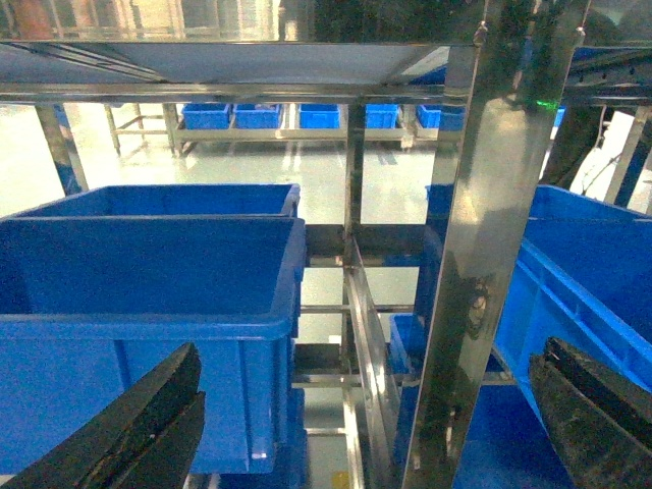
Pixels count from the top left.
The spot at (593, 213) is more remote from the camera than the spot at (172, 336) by 56cm.
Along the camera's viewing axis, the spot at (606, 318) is 33cm out.
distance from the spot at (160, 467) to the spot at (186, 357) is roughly 2cm
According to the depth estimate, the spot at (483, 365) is 24cm from the camera.
